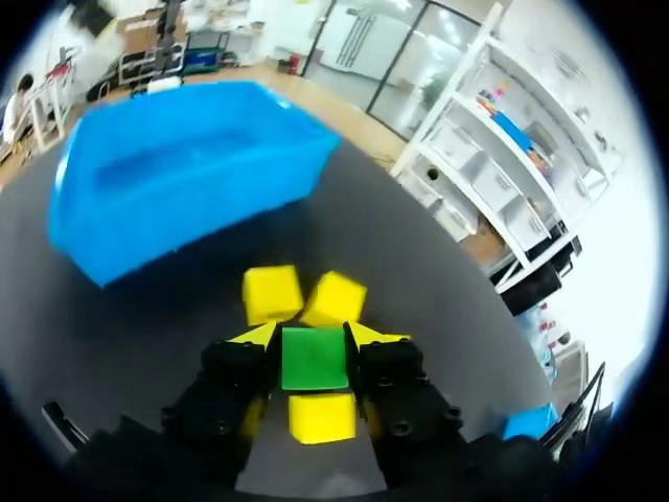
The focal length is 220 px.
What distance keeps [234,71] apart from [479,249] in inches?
159.62

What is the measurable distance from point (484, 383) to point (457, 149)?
1.283 meters

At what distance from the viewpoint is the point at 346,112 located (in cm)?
252.4

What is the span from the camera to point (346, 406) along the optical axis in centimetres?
10.2

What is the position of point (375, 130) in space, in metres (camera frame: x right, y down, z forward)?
(0.682, -1.417, 2.434)

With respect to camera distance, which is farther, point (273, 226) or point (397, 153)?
point (397, 153)

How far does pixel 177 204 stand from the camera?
0.112 metres

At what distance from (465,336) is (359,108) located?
3442mm

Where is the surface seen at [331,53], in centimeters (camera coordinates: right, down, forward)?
(18.8, -325.8, 273.5)

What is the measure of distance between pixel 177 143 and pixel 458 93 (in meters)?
1.355

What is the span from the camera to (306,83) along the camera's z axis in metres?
2.975

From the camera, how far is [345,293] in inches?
5.66

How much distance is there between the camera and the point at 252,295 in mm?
124

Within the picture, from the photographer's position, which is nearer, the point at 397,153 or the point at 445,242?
the point at 445,242

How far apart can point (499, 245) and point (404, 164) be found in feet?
2.859

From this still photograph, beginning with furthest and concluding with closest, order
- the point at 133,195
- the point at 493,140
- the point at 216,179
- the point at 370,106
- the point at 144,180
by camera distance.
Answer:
the point at 370,106 > the point at 493,140 > the point at 144,180 > the point at 216,179 > the point at 133,195

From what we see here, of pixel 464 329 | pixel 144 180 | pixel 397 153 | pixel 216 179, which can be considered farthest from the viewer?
pixel 397 153

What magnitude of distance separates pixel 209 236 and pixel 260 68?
4.380 metres

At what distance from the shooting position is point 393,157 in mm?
2101

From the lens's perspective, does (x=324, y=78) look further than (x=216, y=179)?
Yes

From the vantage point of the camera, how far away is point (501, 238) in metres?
1.128

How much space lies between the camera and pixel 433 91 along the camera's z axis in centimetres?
215.8

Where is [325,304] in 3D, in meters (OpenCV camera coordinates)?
(0.003, 0.038, 0.135)
